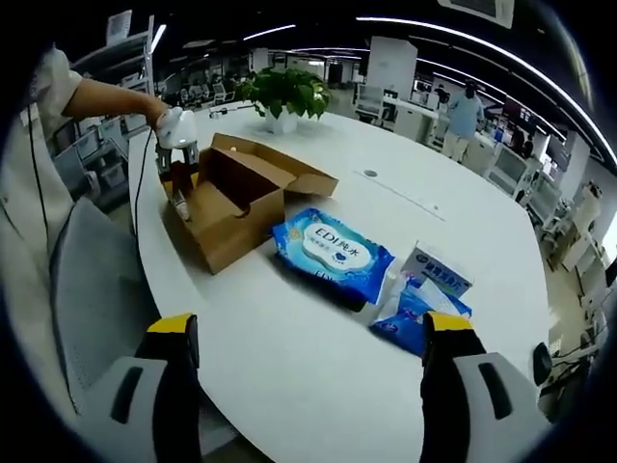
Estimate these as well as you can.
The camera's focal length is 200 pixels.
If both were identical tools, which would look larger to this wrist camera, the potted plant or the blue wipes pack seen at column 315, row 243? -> the blue wipes pack
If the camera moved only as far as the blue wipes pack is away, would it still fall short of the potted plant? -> yes
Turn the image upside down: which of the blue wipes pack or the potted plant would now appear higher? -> the blue wipes pack
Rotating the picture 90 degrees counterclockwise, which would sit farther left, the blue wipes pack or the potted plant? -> the potted plant
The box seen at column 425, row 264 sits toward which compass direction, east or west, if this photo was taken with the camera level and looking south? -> west
